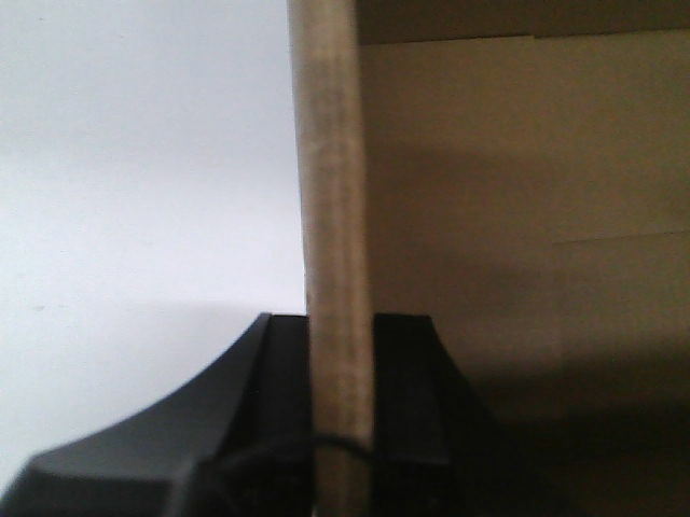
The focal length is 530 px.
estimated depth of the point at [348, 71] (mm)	71
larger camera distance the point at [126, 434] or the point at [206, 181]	point at [206, 181]
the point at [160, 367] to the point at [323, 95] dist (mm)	317
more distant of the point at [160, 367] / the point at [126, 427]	point at [160, 367]
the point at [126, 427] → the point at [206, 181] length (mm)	331
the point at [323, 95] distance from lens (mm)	71
